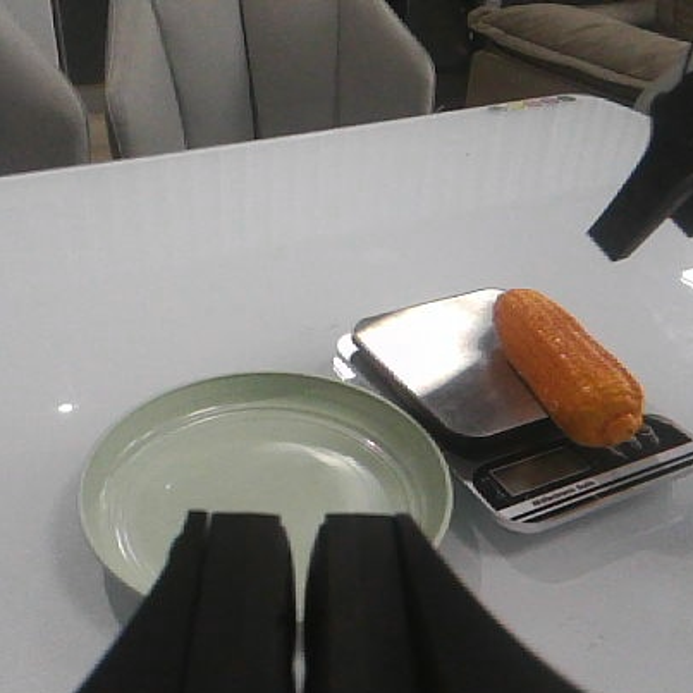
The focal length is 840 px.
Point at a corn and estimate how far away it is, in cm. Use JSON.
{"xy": [588, 394], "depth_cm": 45.0}
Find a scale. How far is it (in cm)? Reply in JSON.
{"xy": [429, 356], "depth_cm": 53.6}
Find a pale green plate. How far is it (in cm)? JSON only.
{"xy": [298, 447], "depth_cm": 50.5}
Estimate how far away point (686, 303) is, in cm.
68.0
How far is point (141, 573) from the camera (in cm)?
41.5
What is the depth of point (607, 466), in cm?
47.3
